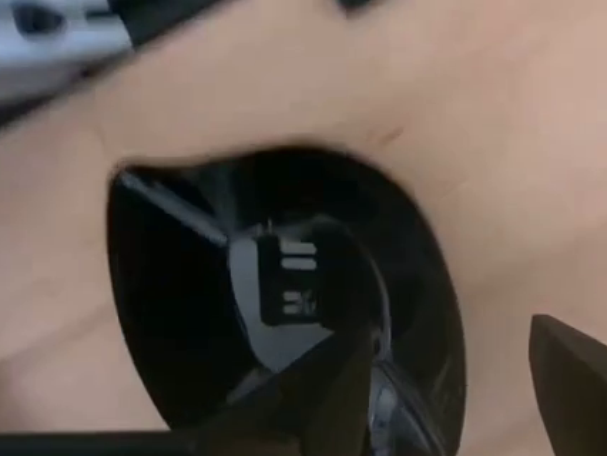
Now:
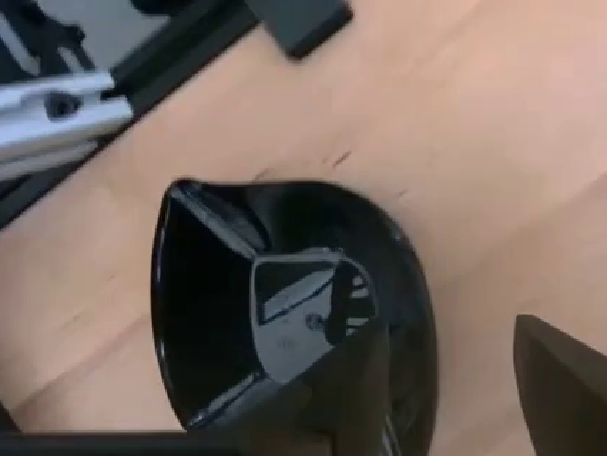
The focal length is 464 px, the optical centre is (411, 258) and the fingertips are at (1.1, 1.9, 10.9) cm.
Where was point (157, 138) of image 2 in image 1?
[159, 80]
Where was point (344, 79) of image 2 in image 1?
[400, 47]
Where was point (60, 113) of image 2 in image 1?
[35, 27]
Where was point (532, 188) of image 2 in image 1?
[588, 196]
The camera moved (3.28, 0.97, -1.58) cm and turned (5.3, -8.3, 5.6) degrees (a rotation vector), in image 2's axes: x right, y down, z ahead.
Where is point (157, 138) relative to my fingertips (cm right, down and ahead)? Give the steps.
Match in image 1: (159, 80)
Lens distortion: small
Corrected for the turn = (159, 80) rotated by (-5.3, 8.3, -5.6) degrees = (233, 157)
Disparity in x = 233 - 157 = 76 px
Pixels from centre = 233 - 411 = -178 px
Depth = (focal length · move right - pixels from centre · move ahead) / disparity = (464 · 3.28 - (-178) · (-1.58)) / 76 = (1521.92 - 281.24) / 76 = 1240.68 / 76 = 16.3 cm
Right of the camera = (x - centre x) · depth / focal length = (157 - 411) · 16.3 / 464 = -8.9 cm
Down from the camera = (y - centre y) · depth / focal length = (138 - 258) · 16.3 / 464 = -4.2 cm
From the fingertips = (right, down, depth) - fingertips = (-8.9, -4.2, 16.3) - (1.1, 1.9, 10.9) = (-10.0, -6.1, 5.4) cm
Between the fingers? no
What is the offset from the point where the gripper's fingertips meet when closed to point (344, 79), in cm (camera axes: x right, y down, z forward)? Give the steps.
Match in image 1: (400, 47)
Lens distortion: small
Corrected for the turn = (400, 47) rotated by (-5.3, 8.3, -5.6) degrees = (449, 95)
Disparity in x = 449 - 344 = 105 px
Pixels from centre = 449 - 411 = 38 px
Depth = (focal length · move right - pixels from centre · move ahead) / disparity = (464 · 3.28 - 38 · (-1.58)) / 105 = (1521.92 - (-60.04)) / 105 = 1581.96 / 105 = 15.1 cm
Right of the camera = (x - centre x) · depth / focal length = (344 - 411) · 15.1 / 464 = -2.2 cm
Down from the camera = (y - centre y) · depth / focal length = (79 - 258) · 15.1 / 464 = -5.8 cm
From the fingertips = (right, down, depth) - fingertips = (-2.2, -5.8, 15.1) - (1.1, 1.9, 10.9) = (-3.3, -7.7, 4.2) cm
Between the fingers? no
